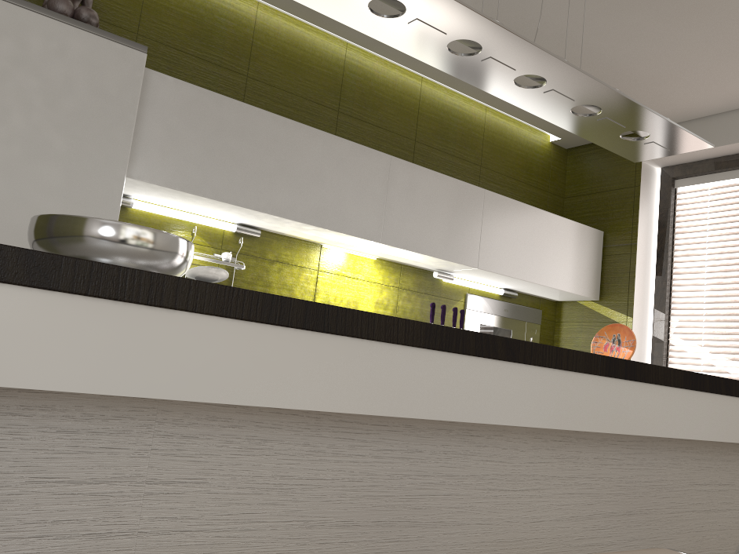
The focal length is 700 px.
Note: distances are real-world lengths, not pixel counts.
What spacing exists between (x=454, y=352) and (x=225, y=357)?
522 millimetres

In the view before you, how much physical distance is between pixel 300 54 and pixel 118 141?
4.30 ft

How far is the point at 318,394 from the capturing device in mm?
1274

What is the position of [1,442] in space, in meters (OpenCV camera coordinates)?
(-0.60, 0.27, 1.14)

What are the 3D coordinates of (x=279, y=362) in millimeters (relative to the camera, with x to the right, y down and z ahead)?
(-158, 150, 1228)

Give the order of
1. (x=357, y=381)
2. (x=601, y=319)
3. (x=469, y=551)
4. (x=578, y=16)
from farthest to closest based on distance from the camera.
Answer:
(x=601, y=319) > (x=578, y=16) > (x=469, y=551) > (x=357, y=381)

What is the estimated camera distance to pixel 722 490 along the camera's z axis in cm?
252

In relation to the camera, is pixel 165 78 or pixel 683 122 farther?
pixel 683 122

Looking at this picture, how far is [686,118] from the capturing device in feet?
13.0

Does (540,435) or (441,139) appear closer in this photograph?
(540,435)

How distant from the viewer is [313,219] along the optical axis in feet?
9.97

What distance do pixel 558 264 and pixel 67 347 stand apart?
3.38 metres

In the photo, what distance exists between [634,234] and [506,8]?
1751mm

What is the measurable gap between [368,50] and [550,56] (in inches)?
71.9

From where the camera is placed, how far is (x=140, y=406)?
1.28 m

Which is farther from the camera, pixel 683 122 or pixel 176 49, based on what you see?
pixel 683 122

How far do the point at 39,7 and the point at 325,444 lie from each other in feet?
5.79

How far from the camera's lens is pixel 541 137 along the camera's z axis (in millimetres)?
4514

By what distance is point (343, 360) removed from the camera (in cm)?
131

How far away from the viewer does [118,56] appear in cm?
243

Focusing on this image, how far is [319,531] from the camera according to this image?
59.1 inches

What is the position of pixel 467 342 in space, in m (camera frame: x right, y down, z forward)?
(0.21, 0.14, 1.50)

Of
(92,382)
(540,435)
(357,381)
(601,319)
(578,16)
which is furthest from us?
(601,319)
